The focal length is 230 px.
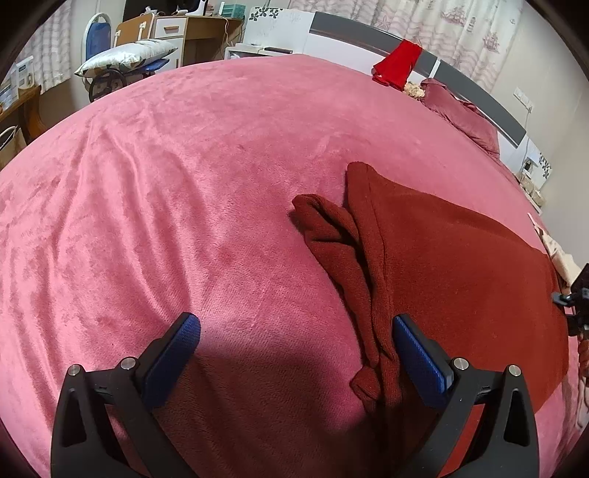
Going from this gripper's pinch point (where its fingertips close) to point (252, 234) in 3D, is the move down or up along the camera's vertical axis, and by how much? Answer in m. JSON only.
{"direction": "up", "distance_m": 0.043}

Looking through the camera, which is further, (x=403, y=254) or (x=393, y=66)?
(x=393, y=66)

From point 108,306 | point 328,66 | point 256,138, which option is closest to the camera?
point 108,306

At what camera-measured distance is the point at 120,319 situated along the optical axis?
0.08 metres

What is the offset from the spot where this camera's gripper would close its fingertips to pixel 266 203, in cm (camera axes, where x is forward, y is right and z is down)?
(1.5, -1.8, -6.5)

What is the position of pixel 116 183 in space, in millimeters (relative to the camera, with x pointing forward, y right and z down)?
(129, -136, -50)

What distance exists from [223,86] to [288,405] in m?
0.42

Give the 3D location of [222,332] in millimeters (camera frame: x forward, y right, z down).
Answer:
(92, -31, 37)

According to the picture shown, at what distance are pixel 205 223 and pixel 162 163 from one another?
7.9cm

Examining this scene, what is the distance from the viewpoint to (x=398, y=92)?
0.93m

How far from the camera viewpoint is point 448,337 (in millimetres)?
99

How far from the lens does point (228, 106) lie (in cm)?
23.8

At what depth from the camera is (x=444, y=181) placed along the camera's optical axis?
0.865ft

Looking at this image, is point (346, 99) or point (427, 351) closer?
point (427, 351)

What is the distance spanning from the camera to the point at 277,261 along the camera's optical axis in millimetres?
121

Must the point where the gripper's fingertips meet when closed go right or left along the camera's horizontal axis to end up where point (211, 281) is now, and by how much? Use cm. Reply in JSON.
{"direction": "left", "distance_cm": 4.0}

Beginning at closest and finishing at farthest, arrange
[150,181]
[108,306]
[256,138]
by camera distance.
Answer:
[108,306], [150,181], [256,138]

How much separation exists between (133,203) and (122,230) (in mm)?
24

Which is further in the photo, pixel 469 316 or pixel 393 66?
pixel 393 66

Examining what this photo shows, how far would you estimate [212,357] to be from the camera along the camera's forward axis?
0.09m

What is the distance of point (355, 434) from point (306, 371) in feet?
0.14

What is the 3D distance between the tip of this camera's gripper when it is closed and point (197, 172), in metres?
0.12

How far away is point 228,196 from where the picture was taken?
142 mm

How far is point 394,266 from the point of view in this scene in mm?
119

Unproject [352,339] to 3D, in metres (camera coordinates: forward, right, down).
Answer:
(0.104, 0.029, 0.045)

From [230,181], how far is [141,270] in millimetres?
86

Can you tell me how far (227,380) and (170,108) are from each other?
30.1 cm
